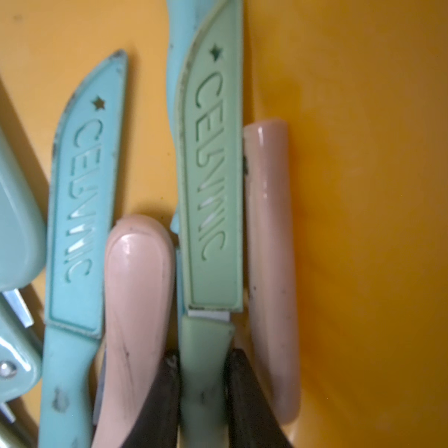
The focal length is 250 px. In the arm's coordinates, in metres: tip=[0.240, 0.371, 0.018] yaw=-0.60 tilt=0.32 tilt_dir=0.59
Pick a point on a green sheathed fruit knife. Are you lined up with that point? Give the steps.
Green sheathed fruit knife: pixel (210, 174)
Going straight down, the gripper lands at: (199, 365)
Gap right in the picture ~ 0.000 m
Gap up in the picture ~ 0.067 m
Picture right, in the arm's axes = (cos(yaw), sin(yaw)) = (cos(-0.60), sin(-0.60)) = (0.825, -0.565)
Picture up, in the arm's axes = (-sin(yaw), cos(yaw)) = (0.565, 0.825)
Move = gap right * picture right + gap up * picture up = 0.000 * (0.825, -0.565) + 0.067 * (0.565, 0.825) = (0.038, 0.055) m
Goal = tip + move = (0.240, 0.371) + (0.038, 0.055) = (0.278, 0.426) m
Distance to move = sqrt(0.038**2 + 0.055**2) = 0.067 m
Lined up (within 0.02 m)? 0.067 >= 0.02, so no
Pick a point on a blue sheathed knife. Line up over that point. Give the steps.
Blue sheathed knife: pixel (86, 193)
Going straight down, the gripper lands at: (199, 365)
Gap right in the picture ~ -0.037 m
Gap up in the picture ~ 0.061 m
Picture right, in the arm's axes = (cos(yaw), sin(yaw)) = (cos(-0.60), sin(-0.60)) = (0.825, -0.565)
Picture up, in the arm's axes = (-sin(yaw), cos(yaw)) = (0.565, 0.825)
Move = gap right * picture right + gap up * picture up = -0.037 * (0.825, -0.565) + 0.061 * (0.565, 0.825) = (0.004, 0.071) m
Goal = tip + move = (0.240, 0.371) + (0.004, 0.071) = (0.244, 0.442) m
Distance to move = sqrt(0.004**2 + 0.071**2) = 0.071 m
Lined up to begin with (within 0.02 m)? 0.071 >= 0.02, so no
